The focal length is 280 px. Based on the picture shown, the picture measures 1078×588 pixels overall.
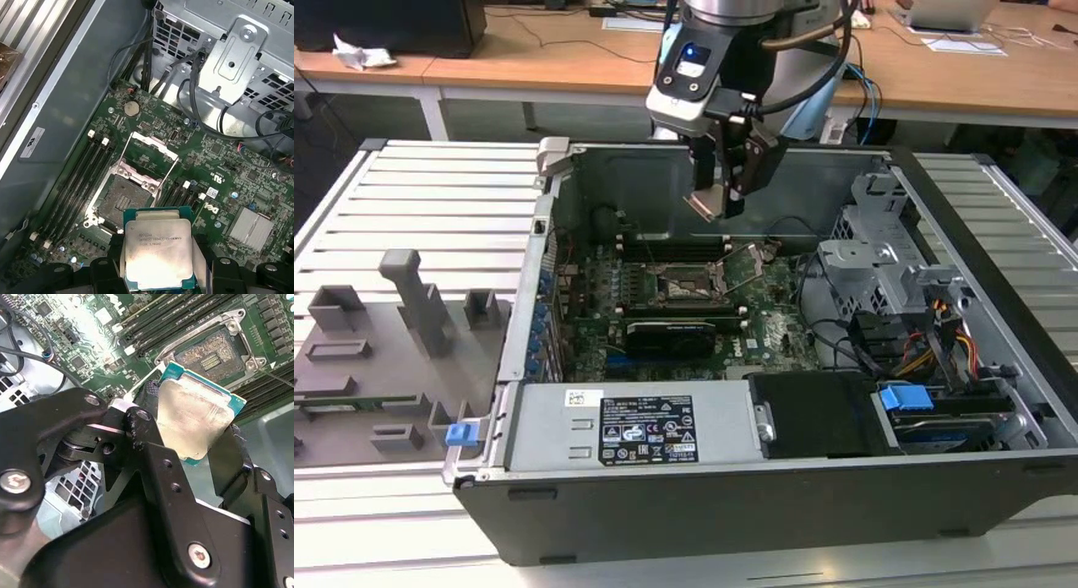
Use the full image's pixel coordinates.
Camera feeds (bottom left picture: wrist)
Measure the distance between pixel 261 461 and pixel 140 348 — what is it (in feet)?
0.550

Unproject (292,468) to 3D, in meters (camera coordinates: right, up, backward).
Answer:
(0.133, -0.025, -0.248)

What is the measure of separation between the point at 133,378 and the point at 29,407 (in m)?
0.233

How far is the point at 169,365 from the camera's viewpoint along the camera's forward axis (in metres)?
0.135

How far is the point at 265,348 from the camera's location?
27.7 cm

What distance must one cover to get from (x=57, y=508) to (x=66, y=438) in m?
0.245

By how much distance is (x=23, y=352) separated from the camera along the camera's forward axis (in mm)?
290

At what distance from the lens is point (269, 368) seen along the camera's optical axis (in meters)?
0.290

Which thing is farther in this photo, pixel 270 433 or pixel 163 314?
pixel 270 433

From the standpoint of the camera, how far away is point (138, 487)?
0.090 metres

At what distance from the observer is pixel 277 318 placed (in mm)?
260

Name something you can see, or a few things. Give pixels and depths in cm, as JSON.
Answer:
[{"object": "cpu", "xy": [193, 415], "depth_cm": 14.5}, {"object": "thin metal locking lever", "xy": [285, 380], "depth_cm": 29.2}]

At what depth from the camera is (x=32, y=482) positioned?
0.214ft

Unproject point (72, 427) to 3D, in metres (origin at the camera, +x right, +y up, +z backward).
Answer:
(-0.024, 0.005, -0.093)

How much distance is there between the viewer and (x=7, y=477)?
63 mm

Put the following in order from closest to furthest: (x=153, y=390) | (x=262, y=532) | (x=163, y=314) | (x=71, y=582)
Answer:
(x=71, y=582) < (x=262, y=532) < (x=153, y=390) < (x=163, y=314)

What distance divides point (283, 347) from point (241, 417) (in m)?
0.088

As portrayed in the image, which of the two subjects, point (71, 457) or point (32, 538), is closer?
point (32, 538)
